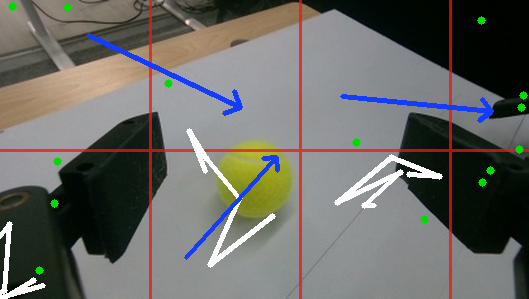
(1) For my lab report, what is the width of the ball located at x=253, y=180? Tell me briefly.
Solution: Side to side, the width of the ball located at x=253, y=180 is about 6.2 centimeters.
